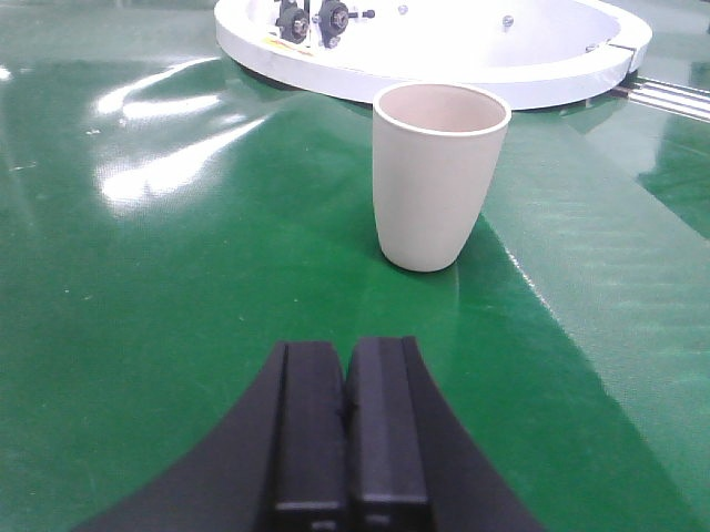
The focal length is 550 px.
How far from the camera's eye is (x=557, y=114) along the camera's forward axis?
577 millimetres

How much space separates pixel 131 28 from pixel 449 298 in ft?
2.193

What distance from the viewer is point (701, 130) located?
564mm

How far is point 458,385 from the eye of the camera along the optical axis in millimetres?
282

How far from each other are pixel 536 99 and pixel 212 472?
0.572m

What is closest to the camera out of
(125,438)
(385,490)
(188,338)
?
(385,490)

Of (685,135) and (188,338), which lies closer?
(188,338)

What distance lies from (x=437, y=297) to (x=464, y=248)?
0.190 feet

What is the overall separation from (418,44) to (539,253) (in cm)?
81.4

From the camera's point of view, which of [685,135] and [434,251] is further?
[685,135]

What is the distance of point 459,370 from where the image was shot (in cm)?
28.9

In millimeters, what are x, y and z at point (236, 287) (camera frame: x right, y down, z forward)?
(-64, 28, 335)

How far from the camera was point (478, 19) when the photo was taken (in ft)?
3.422

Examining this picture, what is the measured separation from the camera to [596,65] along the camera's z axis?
60.2 cm

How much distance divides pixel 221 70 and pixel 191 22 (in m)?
0.227

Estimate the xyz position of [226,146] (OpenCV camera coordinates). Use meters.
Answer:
(-0.102, -0.084, 0.487)

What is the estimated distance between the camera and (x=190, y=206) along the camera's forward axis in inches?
15.97

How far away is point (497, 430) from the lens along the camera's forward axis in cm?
26.2

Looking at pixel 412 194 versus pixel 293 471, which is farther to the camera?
pixel 412 194

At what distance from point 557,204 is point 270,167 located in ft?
0.763

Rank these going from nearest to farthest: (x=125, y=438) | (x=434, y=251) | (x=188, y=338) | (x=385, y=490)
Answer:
(x=385, y=490) < (x=125, y=438) < (x=188, y=338) < (x=434, y=251)

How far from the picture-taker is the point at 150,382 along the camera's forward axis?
27.3cm

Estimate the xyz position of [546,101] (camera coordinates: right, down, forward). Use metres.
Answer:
(0.213, -0.146, 0.575)
